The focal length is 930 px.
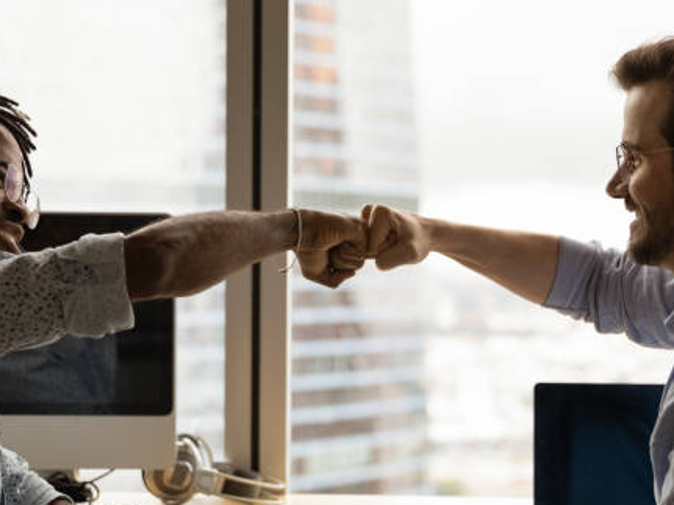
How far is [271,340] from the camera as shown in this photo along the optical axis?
2.49 m

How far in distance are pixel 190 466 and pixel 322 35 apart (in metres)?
1.21

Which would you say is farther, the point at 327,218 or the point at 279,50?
the point at 279,50

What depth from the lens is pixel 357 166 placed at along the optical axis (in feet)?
8.54

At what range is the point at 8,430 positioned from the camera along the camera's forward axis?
2.09 metres

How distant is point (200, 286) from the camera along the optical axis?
1.29 metres

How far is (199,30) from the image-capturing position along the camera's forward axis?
101 inches

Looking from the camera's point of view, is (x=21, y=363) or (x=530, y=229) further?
(x=530, y=229)

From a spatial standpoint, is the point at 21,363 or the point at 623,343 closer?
the point at 21,363

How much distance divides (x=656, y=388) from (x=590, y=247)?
1.11ft

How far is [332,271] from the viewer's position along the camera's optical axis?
2148 mm

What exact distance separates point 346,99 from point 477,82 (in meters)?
0.37

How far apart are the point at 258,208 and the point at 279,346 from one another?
0.37 m

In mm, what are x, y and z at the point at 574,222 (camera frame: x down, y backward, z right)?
(-81, -2549, 650)

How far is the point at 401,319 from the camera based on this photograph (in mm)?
2607

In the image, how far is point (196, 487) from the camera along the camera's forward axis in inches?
90.7

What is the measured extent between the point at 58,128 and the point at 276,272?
737mm

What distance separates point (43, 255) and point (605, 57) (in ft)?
6.01

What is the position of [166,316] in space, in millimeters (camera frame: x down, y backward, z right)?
(147, -2132, -391)

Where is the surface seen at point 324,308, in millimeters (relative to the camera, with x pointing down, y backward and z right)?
(157, -2593, -35)

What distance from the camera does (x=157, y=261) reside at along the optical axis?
47.8 inches
